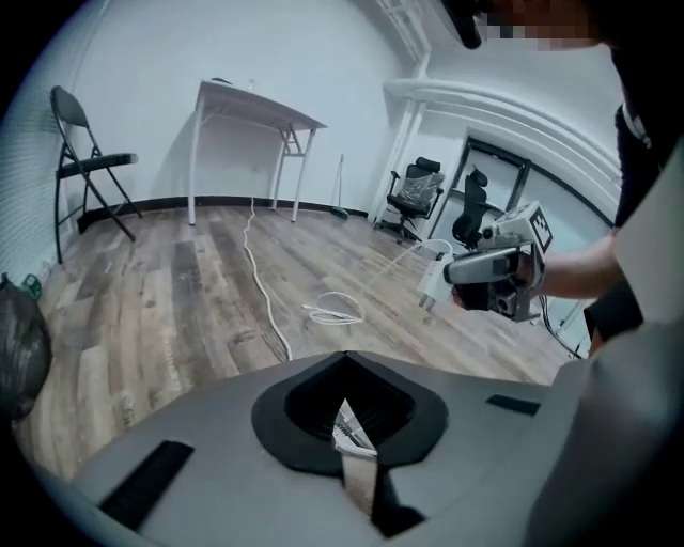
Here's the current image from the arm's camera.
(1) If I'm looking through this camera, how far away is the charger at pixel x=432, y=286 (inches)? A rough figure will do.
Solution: 7 in.
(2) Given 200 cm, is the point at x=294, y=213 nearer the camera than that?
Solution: Yes.
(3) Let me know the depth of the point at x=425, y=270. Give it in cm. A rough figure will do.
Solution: 122 cm.
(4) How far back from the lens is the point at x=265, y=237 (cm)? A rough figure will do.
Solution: 85 cm.
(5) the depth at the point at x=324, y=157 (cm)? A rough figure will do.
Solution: 161 cm.
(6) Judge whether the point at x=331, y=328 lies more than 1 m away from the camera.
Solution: No.
